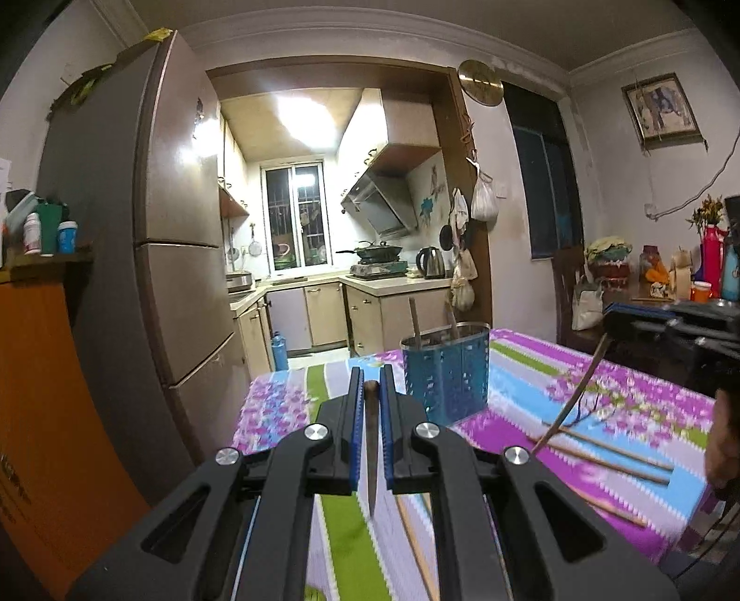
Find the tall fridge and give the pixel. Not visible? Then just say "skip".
<152, 260>
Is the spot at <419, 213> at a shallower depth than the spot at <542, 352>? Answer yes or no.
No
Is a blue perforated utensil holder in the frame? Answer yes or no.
Yes
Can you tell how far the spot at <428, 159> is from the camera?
The camera is 1.86 m from the spot at <428, 159>.
